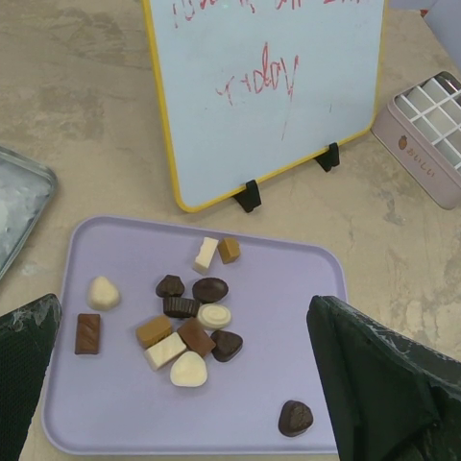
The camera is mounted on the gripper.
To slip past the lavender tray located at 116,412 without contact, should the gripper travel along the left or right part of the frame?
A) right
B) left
A
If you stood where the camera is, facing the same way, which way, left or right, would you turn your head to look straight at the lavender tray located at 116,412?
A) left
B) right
A
